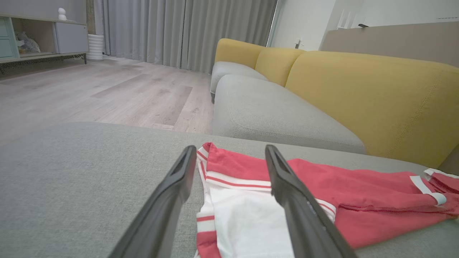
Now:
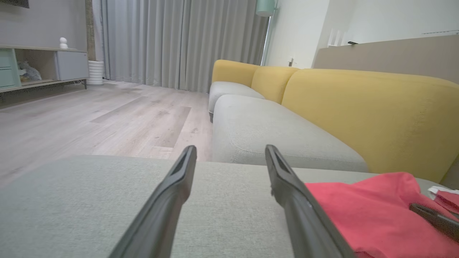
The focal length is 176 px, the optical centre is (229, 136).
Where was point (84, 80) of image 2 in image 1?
[84, 54]
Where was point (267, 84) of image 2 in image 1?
[271, 66]
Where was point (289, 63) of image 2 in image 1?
[296, 45]
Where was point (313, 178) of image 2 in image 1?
[313, 158]
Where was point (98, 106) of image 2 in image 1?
[99, 81]
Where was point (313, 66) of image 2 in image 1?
[320, 49]
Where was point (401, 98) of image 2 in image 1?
[407, 82]
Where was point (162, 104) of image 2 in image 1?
[163, 83]
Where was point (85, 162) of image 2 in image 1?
[86, 127]
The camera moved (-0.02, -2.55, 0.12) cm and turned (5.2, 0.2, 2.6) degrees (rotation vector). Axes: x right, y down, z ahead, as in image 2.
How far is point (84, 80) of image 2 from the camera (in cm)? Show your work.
Match in image 1: (84, 54)
Lens distortion: too large to triangulate
Estimated depth ≈ 233.1 cm
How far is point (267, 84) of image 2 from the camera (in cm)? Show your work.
Match in image 1: (271, 66)
Lens distortion: small
With the camera's turn undone = (271, 66) rotated by (-5.2, -0.2, -2.6) degrees = (266, 82)
Shift in y = 82 - 84 = -2 px, too small to triangulate
Estimated depth ≈ 201.1 cm
